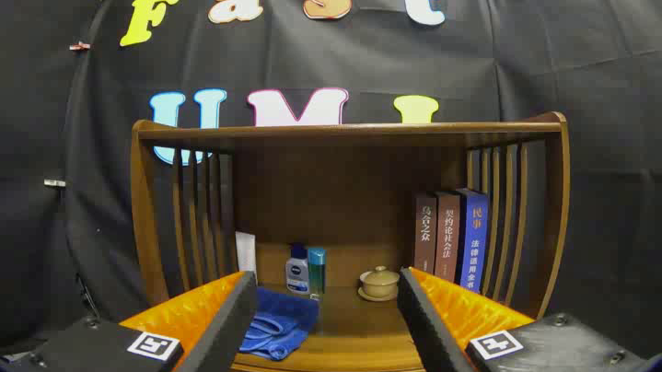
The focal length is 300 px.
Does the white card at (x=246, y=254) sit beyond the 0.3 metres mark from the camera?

Yes.

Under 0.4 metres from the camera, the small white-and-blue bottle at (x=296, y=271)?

No.

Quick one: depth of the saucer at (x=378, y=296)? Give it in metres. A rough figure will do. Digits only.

0.58

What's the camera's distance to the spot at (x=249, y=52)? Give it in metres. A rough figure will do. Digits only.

0.97

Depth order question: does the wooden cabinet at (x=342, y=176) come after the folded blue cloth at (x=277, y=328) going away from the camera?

Yes.

